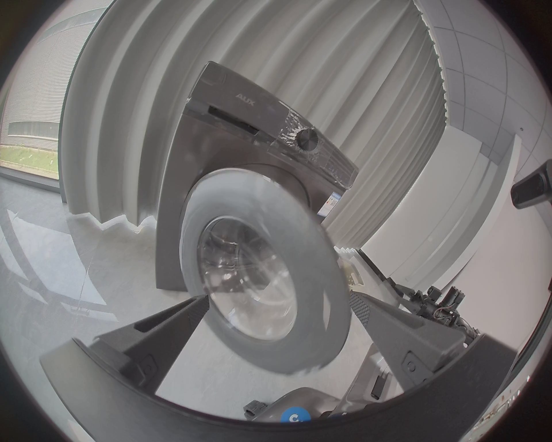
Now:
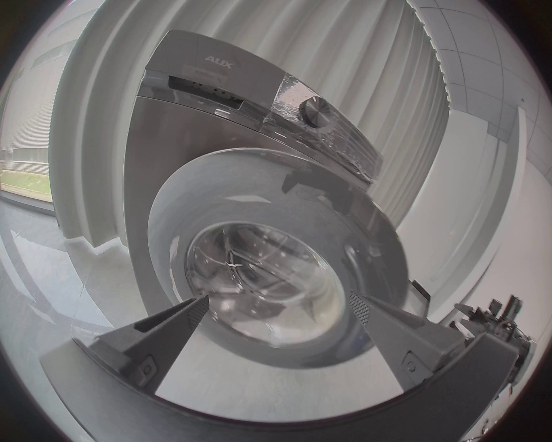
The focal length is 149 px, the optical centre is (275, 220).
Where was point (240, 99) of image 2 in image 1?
[257, 129]
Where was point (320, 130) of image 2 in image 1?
[309, 152]
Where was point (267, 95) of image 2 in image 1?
[275, 127]
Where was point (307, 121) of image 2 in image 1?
[300, 146]
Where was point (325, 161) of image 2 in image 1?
[310, 172]
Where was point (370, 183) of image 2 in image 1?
[345, 189]
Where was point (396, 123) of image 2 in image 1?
[386, 133]
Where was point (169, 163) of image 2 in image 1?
[202, 166]
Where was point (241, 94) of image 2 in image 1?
[258, 125]
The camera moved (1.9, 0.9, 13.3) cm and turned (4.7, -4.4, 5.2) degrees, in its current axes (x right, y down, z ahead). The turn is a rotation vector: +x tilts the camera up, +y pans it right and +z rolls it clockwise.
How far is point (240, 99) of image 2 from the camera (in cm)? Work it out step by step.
In image 1: (257, 129)
Lens distortion: too large to triangulate
Estimated depth ≈ 18.5 cm
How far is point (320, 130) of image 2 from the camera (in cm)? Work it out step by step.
In image 1: (309, 152)
Lens distortion: too large to triangulate
Estimated depth ≈ 25.5 cm
